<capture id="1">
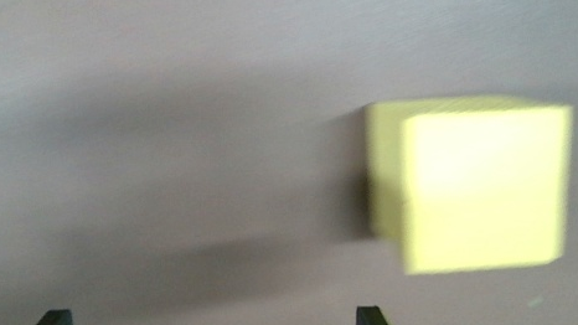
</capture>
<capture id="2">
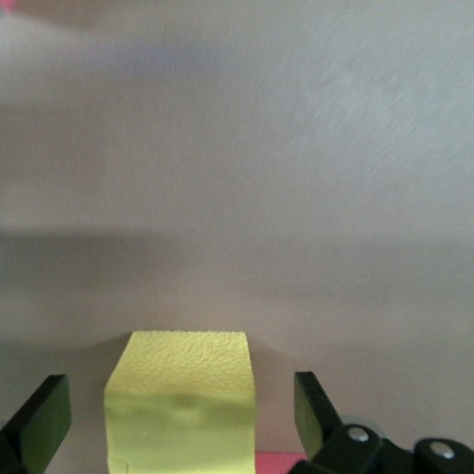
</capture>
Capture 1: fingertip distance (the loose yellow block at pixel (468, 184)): 4 inches
